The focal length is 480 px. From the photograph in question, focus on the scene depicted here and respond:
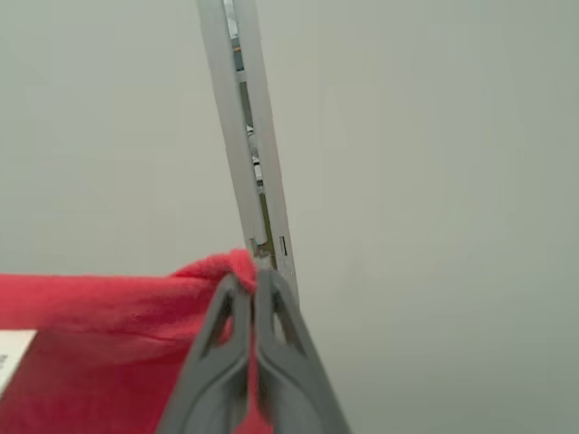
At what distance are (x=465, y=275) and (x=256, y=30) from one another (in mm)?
477

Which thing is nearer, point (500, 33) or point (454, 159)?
point (500, 33)

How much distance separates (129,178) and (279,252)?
276 mm

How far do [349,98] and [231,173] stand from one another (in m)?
0.21

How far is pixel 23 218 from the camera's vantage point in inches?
31.65

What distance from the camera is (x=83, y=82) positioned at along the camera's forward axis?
0.72 metres

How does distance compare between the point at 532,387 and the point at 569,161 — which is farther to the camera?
the point at 532,387

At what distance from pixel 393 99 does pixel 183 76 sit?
30.4 cm

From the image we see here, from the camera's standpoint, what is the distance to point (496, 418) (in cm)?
83.3

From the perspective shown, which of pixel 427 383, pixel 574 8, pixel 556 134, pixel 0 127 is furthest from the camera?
pixel 427 383

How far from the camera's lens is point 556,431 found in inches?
32.54

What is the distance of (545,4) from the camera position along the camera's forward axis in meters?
0.63

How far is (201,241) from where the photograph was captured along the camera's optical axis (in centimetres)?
79.1

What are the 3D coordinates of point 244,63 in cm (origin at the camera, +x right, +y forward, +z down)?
(-6.6, 69.2, -21.9)

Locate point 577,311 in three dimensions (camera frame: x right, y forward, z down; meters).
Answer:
(0.433, 0.755, 0.145)

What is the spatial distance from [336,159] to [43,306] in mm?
614

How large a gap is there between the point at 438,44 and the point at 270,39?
222 mm

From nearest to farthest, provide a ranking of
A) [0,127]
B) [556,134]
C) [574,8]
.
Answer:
[574,8] → [556,134] → [0,127]

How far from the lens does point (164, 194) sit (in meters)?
0.77

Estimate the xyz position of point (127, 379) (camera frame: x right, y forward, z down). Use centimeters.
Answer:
(-4.7, 13.2, 4.8)

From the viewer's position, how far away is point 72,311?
0.13m

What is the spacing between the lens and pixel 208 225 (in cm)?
78.1

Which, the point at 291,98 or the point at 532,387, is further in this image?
the point at 532,387
